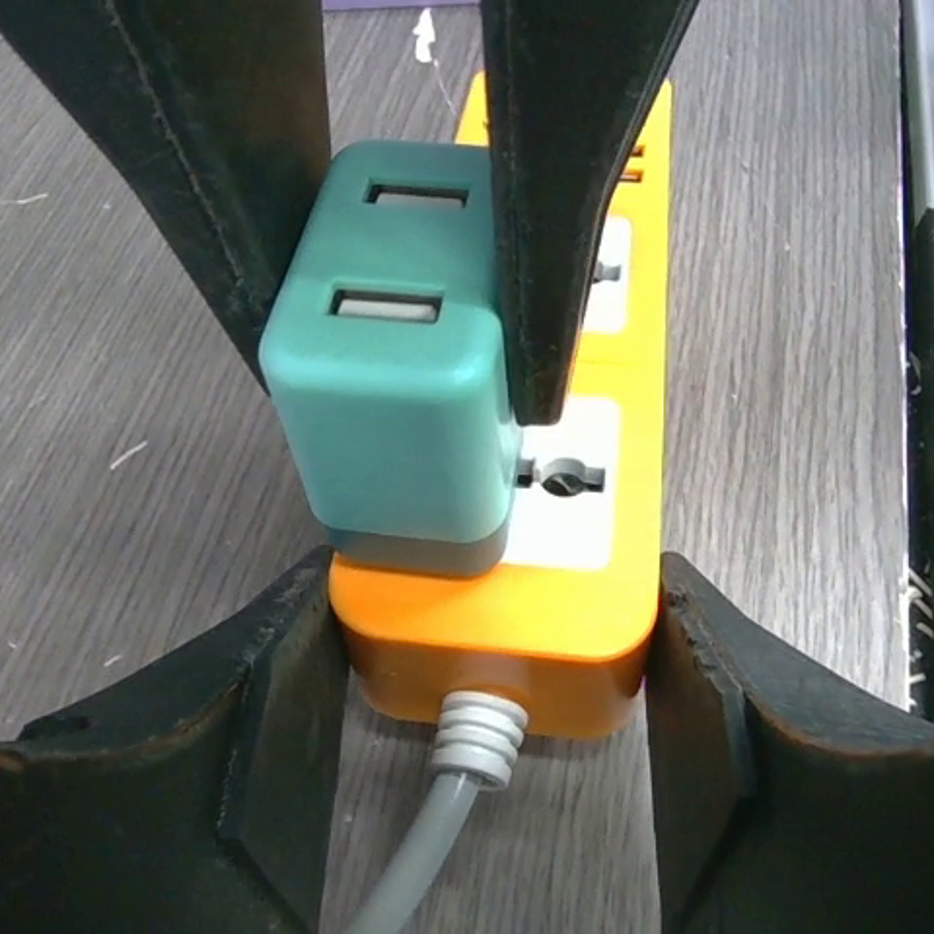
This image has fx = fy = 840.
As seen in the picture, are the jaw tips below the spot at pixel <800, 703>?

No

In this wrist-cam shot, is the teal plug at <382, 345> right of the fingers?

No

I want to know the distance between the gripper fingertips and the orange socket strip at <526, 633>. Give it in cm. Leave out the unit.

3.3

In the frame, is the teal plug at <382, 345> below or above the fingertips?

Above

